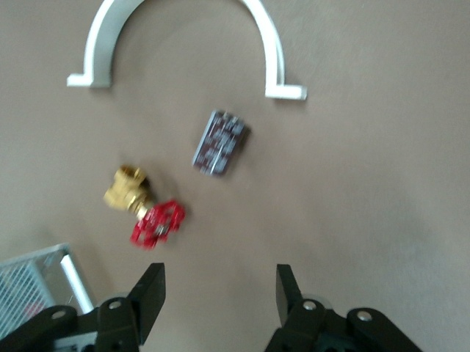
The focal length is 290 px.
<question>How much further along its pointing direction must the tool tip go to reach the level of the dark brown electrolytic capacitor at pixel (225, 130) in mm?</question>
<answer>65</answer>
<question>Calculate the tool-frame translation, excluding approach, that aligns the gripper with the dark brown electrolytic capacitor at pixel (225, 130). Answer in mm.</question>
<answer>right: 1 and up: 95</answer>
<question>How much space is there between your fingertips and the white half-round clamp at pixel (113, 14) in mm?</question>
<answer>221</answer>
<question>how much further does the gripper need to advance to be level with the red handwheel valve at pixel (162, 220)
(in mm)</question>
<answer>67</answer>
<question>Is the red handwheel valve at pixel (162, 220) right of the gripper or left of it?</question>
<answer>left</answer>
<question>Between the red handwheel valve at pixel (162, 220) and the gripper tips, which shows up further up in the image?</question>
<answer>the red handwheel valve at pixel (162, 220)</answer>
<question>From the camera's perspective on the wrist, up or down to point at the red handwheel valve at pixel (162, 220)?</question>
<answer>up</answer>
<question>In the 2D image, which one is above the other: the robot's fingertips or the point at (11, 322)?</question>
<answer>the robot's fingertips</answer>
